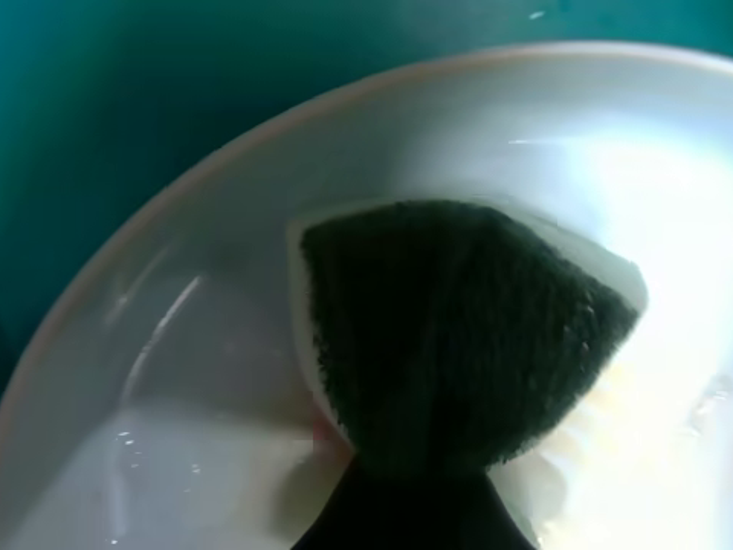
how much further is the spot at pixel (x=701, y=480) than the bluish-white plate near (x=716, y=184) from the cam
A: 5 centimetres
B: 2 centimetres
B
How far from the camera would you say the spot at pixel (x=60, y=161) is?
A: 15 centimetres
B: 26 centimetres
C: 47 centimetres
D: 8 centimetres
D
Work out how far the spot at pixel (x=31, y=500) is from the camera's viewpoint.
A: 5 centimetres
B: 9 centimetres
B
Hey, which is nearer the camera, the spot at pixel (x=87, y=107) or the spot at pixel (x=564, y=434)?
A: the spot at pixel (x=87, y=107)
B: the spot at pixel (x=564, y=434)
A
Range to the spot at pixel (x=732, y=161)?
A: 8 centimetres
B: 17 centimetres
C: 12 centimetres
A
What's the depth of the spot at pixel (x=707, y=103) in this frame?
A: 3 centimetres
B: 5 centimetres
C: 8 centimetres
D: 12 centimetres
C
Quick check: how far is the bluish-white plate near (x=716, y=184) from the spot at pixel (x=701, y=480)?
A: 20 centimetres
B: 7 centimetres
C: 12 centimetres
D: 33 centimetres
B
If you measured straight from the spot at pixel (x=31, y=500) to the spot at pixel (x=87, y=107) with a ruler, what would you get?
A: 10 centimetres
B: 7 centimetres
B
